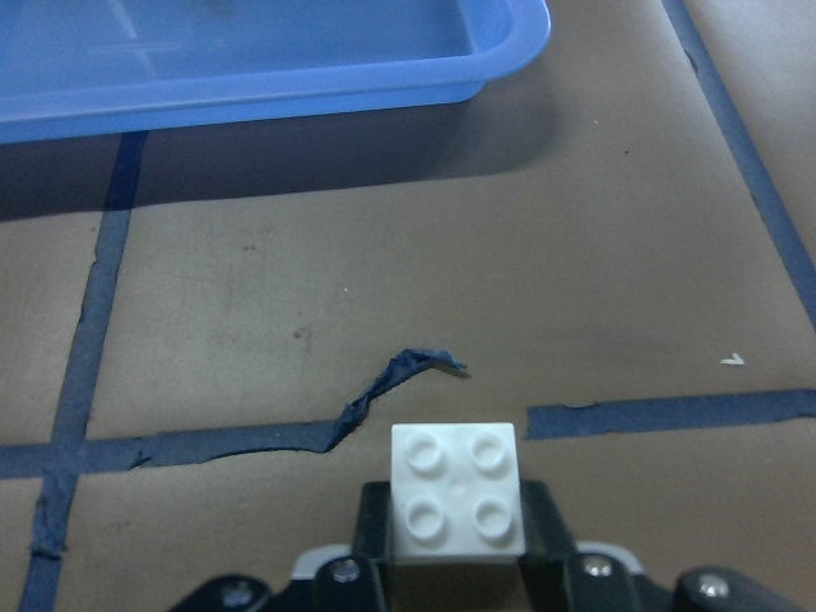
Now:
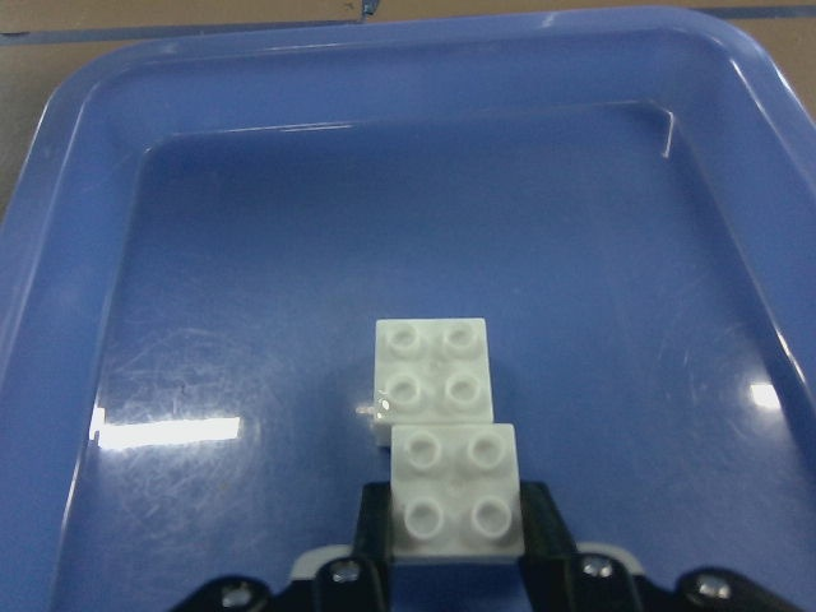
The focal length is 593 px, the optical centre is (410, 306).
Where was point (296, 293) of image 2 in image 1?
out of view
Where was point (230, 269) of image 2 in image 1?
out of view
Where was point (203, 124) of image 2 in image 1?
out of view
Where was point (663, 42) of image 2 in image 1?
out of view
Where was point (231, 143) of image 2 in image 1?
out of view
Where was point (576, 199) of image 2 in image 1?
out of view
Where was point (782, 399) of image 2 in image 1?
out of view
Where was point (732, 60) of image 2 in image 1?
out of view
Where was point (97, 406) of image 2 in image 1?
out of view
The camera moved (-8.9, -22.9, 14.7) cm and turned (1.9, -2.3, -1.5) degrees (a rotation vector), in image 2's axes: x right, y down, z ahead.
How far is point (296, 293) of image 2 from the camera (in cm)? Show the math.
Match in image 1: out of view, so can't triangulate
Depth ≈ 20.3 cm
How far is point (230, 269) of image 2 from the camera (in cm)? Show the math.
Match in image 1: out of view, so can't triangulate
Depth ≈ 20.9 cm
